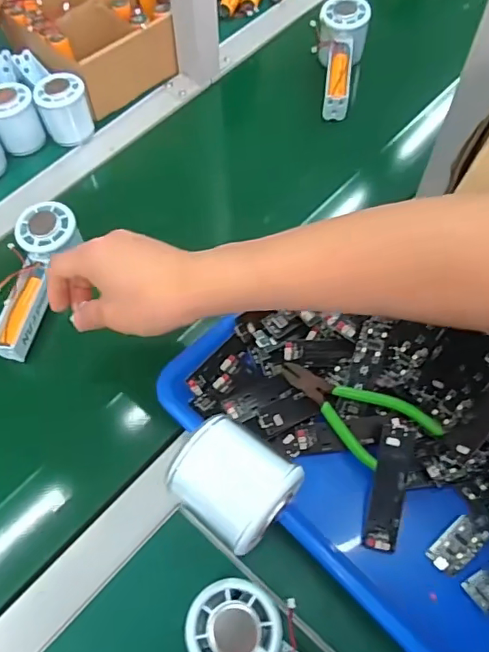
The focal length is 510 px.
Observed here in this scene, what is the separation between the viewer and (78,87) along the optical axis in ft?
1.934

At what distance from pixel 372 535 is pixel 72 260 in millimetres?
300

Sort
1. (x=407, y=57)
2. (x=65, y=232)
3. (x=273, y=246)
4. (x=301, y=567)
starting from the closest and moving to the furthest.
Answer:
(x=273, y=246)
(x=301, y=567)
(x=65, y=232)
(x=407, y=57)

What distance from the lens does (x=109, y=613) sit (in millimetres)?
348

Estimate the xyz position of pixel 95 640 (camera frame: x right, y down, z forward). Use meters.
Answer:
(-0.107, 0.226, 0.338)

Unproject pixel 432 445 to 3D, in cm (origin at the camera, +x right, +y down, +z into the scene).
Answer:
(14.4, 9.5, 39.8)

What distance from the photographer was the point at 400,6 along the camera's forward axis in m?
1.529

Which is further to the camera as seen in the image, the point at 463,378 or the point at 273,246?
the point at 463,378

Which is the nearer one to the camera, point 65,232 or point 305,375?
point 305,375

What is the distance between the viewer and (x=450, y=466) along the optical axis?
0.383 meters

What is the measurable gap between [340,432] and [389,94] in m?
1.539

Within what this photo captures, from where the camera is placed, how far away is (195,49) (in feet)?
2.101

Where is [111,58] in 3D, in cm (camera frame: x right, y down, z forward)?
(-15.3, -30.0, 59.7)

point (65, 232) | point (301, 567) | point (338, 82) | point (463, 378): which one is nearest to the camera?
point (301, 567)

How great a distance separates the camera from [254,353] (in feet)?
1.485

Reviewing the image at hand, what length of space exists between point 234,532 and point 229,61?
63.6 cm

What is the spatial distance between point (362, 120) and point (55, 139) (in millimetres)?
1296

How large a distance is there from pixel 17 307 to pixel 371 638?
0.401 m

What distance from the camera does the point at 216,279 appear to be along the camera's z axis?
1.129ft

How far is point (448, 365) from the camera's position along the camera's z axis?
1.381 ft

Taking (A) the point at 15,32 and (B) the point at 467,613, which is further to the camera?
(A) the point at 15,32

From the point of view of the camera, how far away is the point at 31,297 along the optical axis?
1.551ft

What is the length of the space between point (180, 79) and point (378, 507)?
574 millimetres
